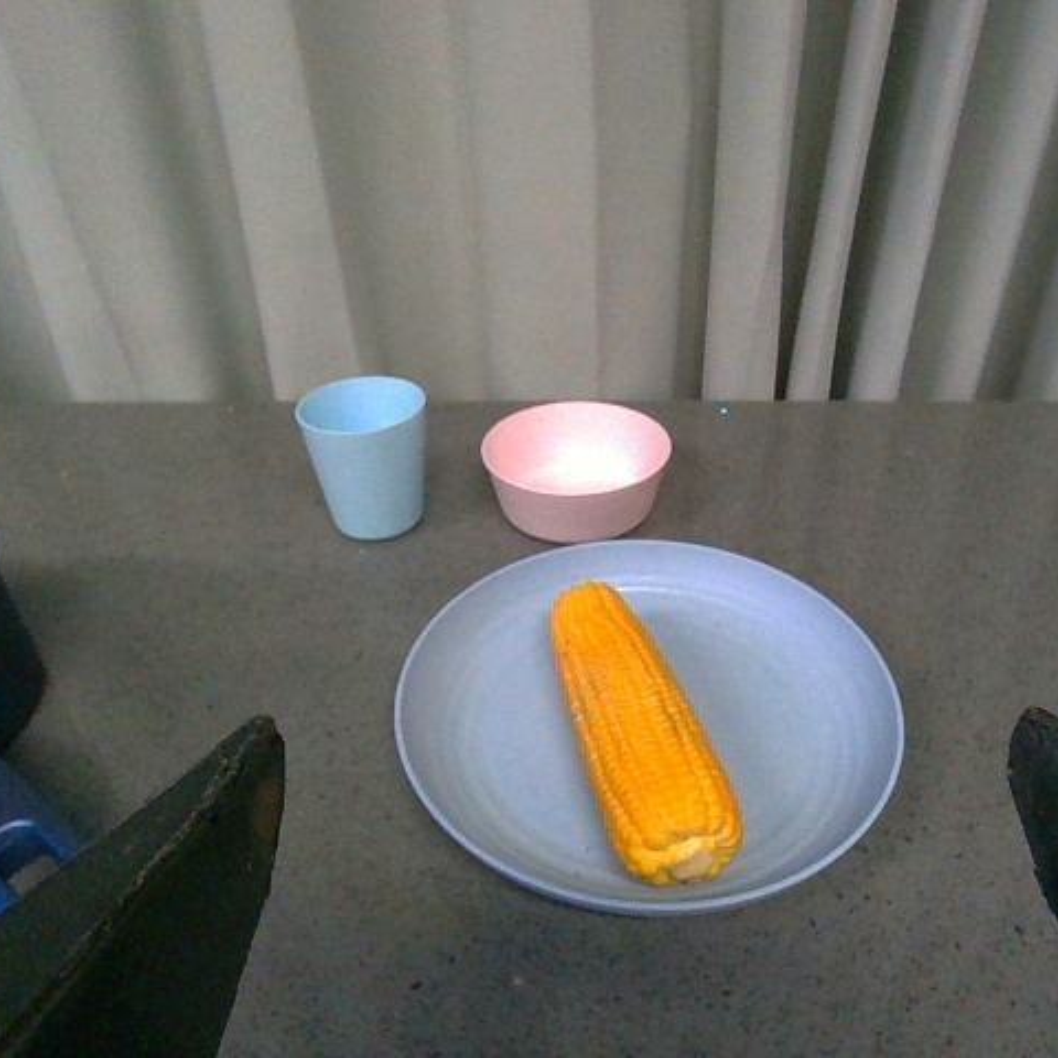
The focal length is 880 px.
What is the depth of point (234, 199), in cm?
65.4
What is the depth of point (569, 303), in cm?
67.6
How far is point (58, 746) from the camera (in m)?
0.411
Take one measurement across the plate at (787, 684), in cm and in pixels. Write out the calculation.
Physical span: about 22.0 cm
Opposite edges: (395, 727), (902, 727)
Apparent span = 902 - 395 = 507 px
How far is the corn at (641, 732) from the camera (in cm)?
37.0
